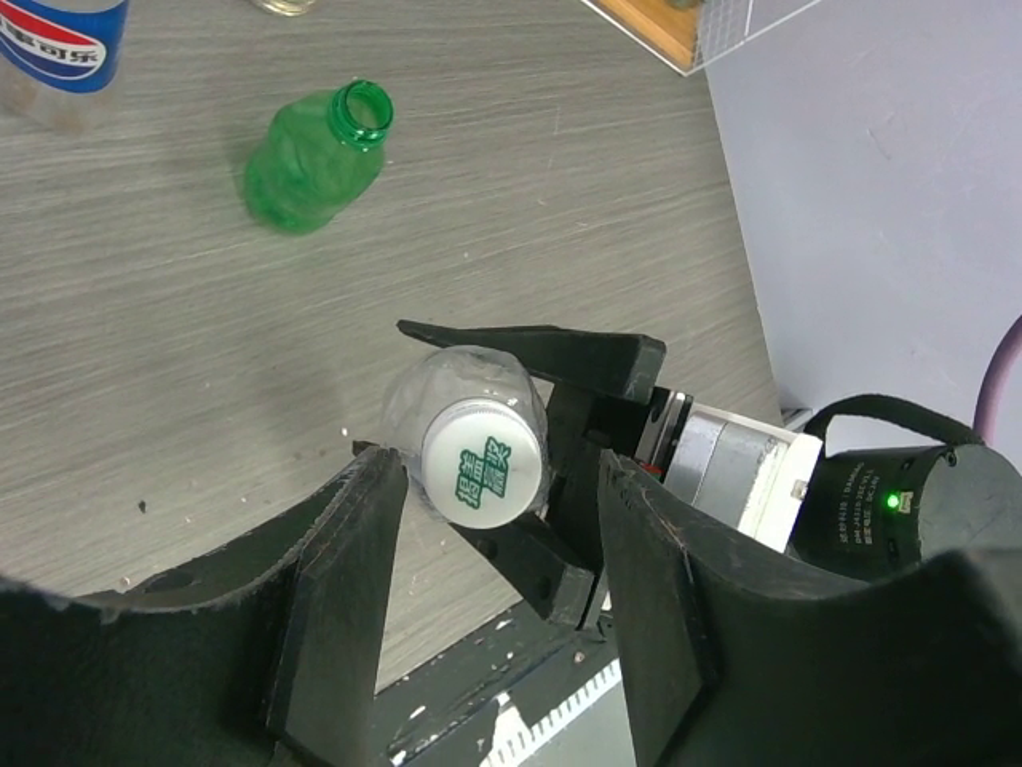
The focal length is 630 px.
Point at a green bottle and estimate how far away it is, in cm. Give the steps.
Position in the image: (316, 160)
Edges: (271, 125), (371, 182)
Size in the image = √((371 - 271)² + (182 - 125)²) = 115 px
True size ≈ 5.9 cm
Distance = focal length · true size / size in the image = 630 · 5.9 / 115 = 32.3 cm
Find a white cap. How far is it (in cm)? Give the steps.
Position in the image: (481, 448)
Edges: (482, 400), (482, 528)
Size in the image = 528 - 400 = 128 px
True size ≈ 3.2 cm
Distance = focal length · true size / size in the image = 630 · 3.2 / 128 = 15.8 cm
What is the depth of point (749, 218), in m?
0.747
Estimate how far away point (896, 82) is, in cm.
59.1
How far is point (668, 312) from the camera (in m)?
0.648
